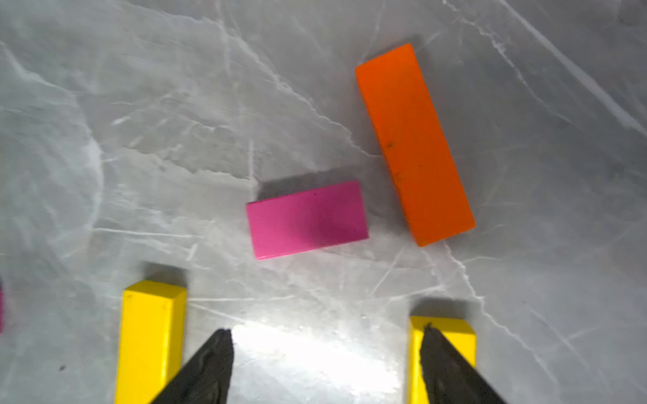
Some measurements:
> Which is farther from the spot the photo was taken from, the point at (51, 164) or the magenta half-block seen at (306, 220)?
point at (51, 164)
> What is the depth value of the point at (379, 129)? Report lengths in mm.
137
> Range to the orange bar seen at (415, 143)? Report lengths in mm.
136
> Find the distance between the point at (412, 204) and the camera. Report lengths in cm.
13.8
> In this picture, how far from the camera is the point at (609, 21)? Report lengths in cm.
13.7
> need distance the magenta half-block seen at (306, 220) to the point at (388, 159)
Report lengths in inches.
2.0
